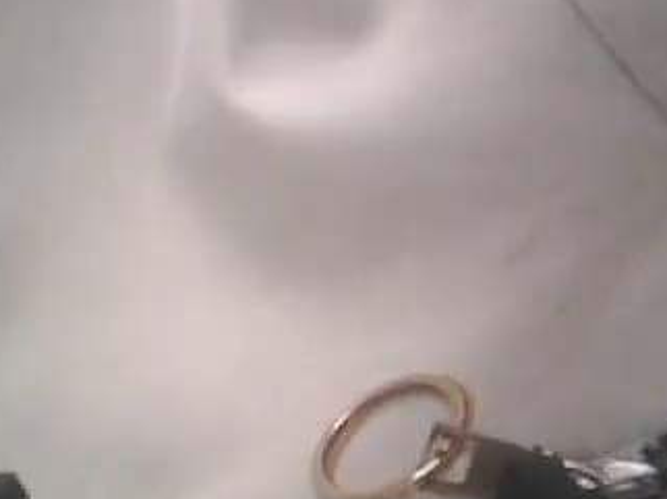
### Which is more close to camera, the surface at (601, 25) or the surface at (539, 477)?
The surface at (539, 477)

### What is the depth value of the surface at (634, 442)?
Roughly 18.3 cm

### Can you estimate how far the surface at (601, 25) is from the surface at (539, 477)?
Roughly 14.2 cm

